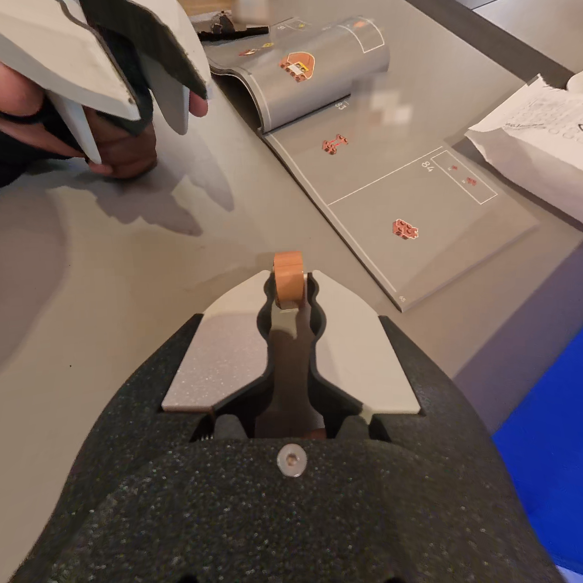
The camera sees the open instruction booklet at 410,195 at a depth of 18.8 cm.
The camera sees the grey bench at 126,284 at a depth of 17.2 cm.
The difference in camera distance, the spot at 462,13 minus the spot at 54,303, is 10.9 cm.
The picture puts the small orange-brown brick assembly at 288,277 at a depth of 13.5 cm.
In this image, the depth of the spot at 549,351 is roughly 14.7 cm.
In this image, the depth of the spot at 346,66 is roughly 20.1 cm.
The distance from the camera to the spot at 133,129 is 14.4 cm.
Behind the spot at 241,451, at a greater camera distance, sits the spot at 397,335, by 3.6 cm.
